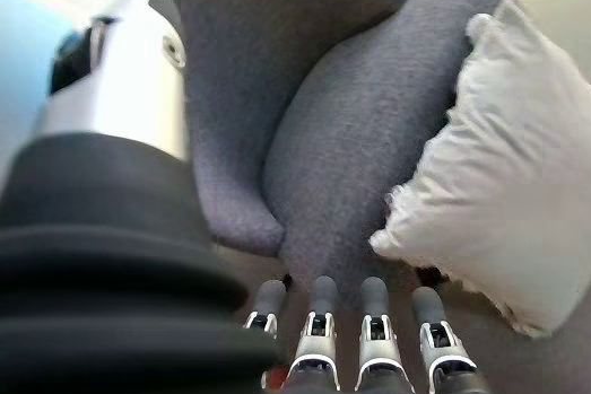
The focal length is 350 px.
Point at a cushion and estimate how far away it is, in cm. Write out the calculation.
Position in the image: (518, 198)
Edge pixels: (466, 284), (574, 65)
Apparent size = sqrt((574 - 466)^2 + (284 - 65)^2) = 244 px
True size ≈ 35.1 cm
Depth = focal length * true size / apparent size = 350 * 35.1 / 244 = 50.3 cm
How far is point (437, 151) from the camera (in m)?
0.509
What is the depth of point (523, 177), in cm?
47.7
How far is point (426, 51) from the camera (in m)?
0.570
